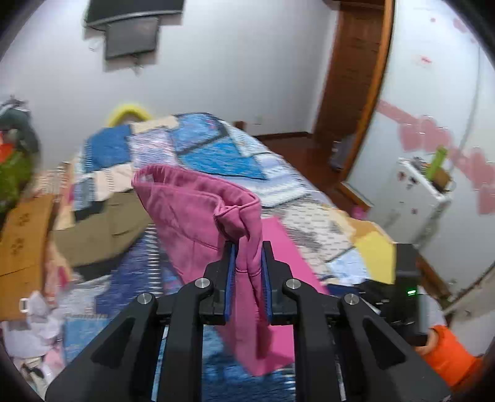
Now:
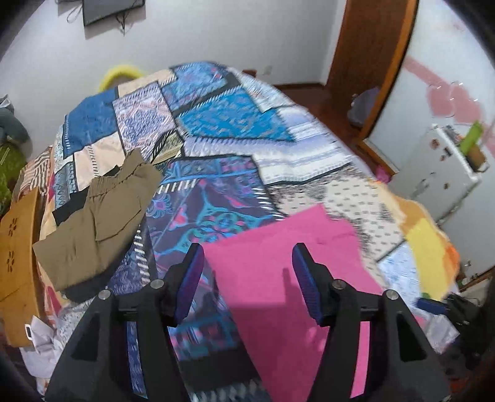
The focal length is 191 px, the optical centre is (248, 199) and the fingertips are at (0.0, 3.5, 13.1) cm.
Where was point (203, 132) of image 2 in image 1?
[198, 169]
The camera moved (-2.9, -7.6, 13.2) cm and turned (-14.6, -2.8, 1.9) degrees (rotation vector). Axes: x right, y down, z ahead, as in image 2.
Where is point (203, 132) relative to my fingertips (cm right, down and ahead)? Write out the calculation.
Same point in image 1: (198, 169)
Lens distortion: too large to triangulate
Depth by eye ≈ 32.4 cm
Right of the camera ≈ -8.3 cm
Down from the camera ≈ -12.1 cm
Offset = (right, down, depth) − fingertips = (-8.3, -12.1, 32.4) − (0.0, 3.5, 13.1) = (-8.3, -15.6, 19.3) cm
Would closing now pinch that exact spot? no
